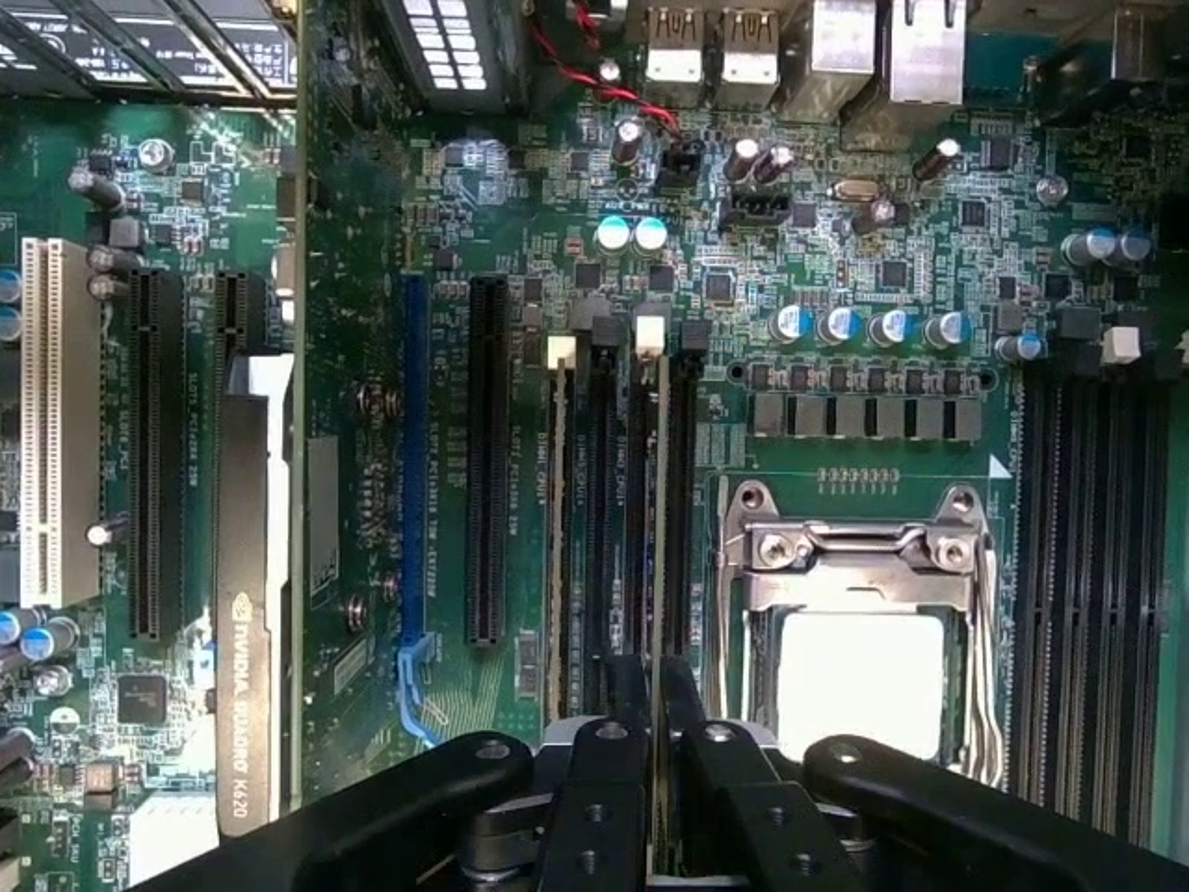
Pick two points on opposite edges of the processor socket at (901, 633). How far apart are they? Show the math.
True size ≈ 6.6 cm
Edges: (745, 631), (993, 635)
Apparent size = √((993 − 745)² + (635 − 631)²) = 248 px
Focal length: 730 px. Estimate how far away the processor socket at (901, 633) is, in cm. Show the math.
Distance = focal length × true size / apparent size = 730 × 6.6 / 248 = 19.4 cm
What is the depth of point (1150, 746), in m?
0.194
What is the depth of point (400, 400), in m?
0.170
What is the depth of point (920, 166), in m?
0.185
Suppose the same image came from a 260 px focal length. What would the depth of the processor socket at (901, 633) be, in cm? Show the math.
Distance = focal length × true size / apparent size = 260 × 6.6 / 248 = 6.9 cm
